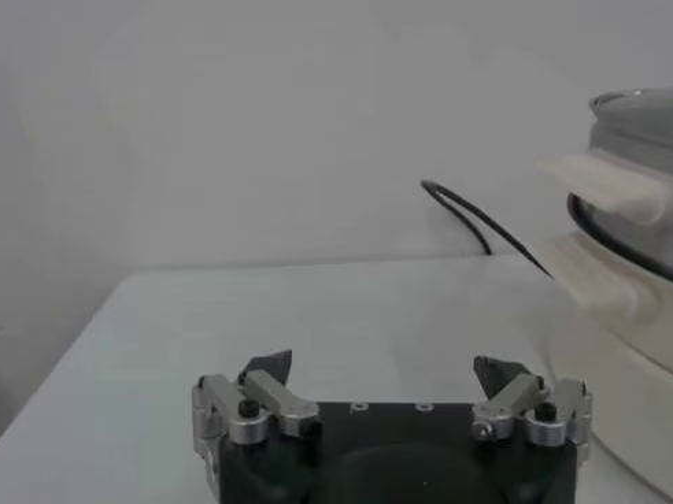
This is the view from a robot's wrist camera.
Which of pixel [189, 223] and pixel [89, 58] is the camera farther from? Use a full sentence.
For pixel [189, 223] versus pixel [89, 58], the deeper object is pixel [189, 223].
Pixel [107, 125] — depth? Use a full sentence.
The depth of pixel [107, 125] is 19.2 in.
How far away does pixel [341, 482] sit from the point where this was shot? Use a full sentence.
From the viewpoint of this photo, pixel [341, 482] is 4.9 in away.
